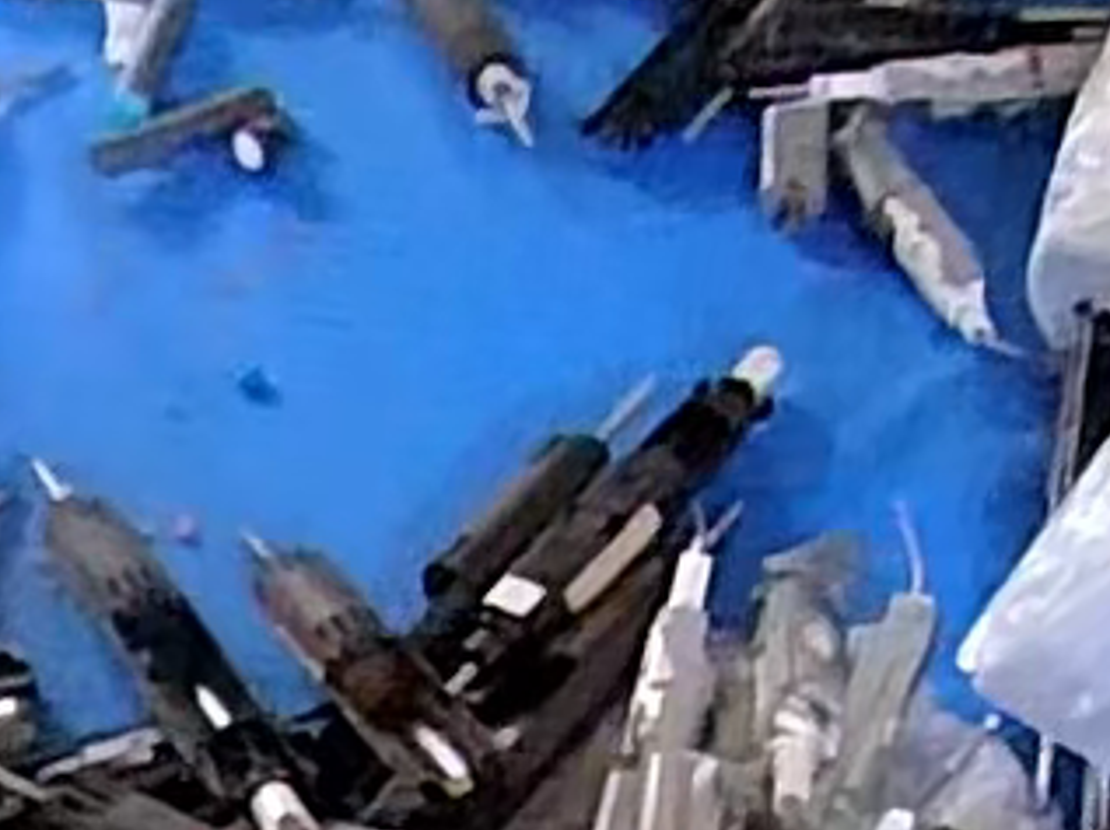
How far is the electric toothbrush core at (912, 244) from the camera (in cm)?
63.5
